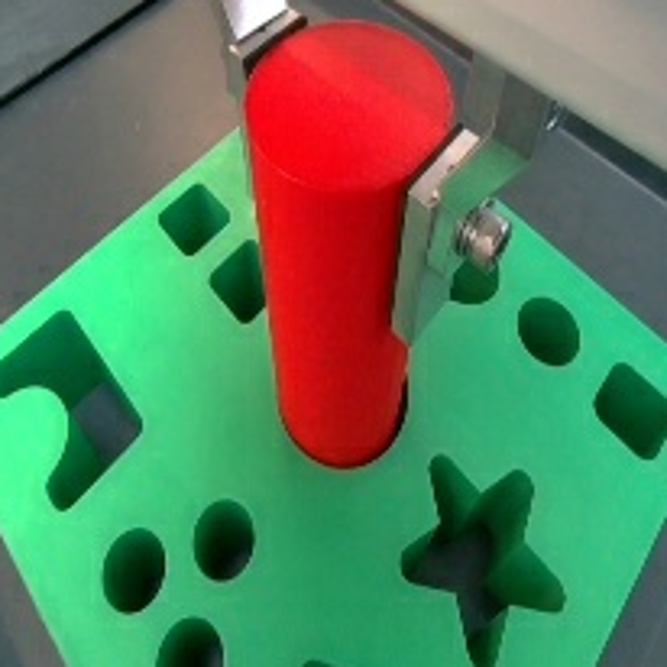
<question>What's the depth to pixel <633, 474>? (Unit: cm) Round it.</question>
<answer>20 centimeters</answer>
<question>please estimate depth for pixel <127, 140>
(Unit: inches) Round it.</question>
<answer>13 inches</answer>
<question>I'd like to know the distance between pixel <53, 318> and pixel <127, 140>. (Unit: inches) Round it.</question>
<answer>6 inches</answer>
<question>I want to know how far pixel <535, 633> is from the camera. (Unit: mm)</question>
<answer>171 millimeters</answer>
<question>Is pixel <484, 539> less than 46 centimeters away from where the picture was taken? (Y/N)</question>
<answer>Y</answer>
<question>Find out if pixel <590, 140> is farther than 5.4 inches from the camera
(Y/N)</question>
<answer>Y</answer>
